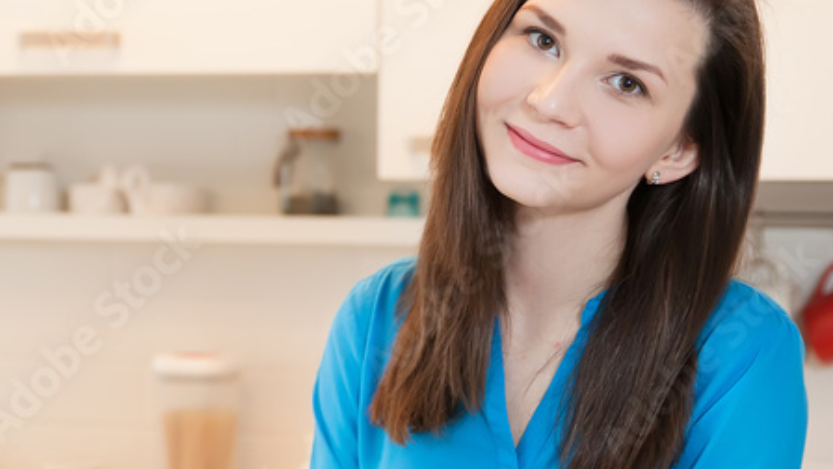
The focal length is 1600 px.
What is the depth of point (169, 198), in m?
2.537
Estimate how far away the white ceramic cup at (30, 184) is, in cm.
260.0
